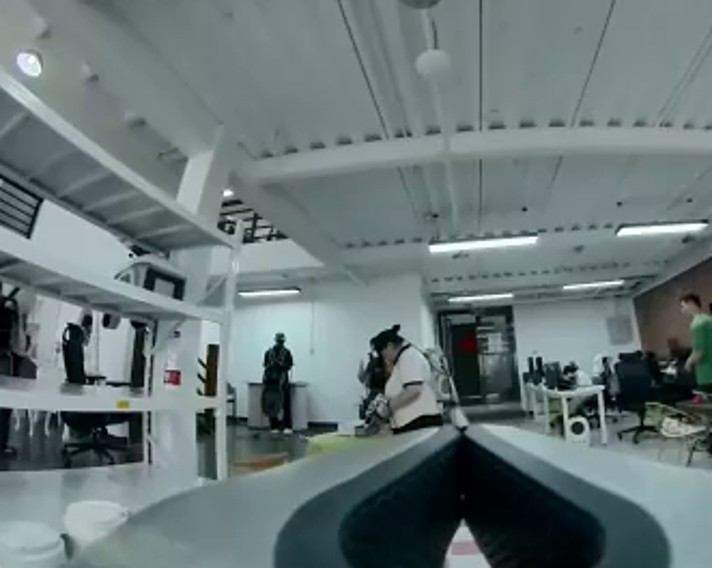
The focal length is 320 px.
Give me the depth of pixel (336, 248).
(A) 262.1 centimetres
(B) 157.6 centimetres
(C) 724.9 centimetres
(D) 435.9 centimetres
(D)
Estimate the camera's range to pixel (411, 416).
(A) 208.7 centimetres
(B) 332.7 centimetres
(A)
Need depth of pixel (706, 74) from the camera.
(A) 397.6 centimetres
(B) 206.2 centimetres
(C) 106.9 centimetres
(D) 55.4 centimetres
(C)
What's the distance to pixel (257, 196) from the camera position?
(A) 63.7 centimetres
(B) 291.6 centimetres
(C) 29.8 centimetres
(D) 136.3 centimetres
(B)
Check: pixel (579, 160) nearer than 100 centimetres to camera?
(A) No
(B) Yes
(A)
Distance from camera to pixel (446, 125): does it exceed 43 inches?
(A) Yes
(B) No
(A)
